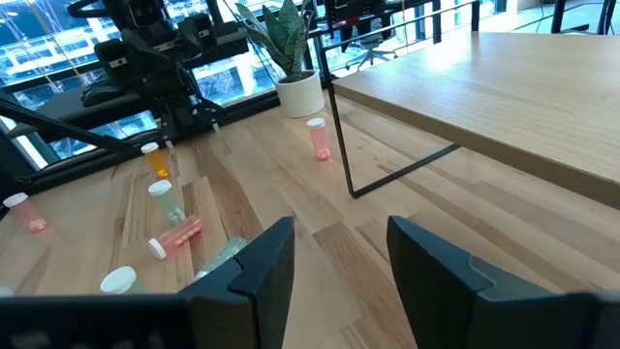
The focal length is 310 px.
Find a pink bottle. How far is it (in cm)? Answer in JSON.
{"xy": [315, 124], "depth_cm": 47.8}
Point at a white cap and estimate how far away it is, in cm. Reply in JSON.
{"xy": [119, 280], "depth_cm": 26.2}
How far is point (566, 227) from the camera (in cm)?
28.6
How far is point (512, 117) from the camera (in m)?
0.180
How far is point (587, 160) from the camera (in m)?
0.135
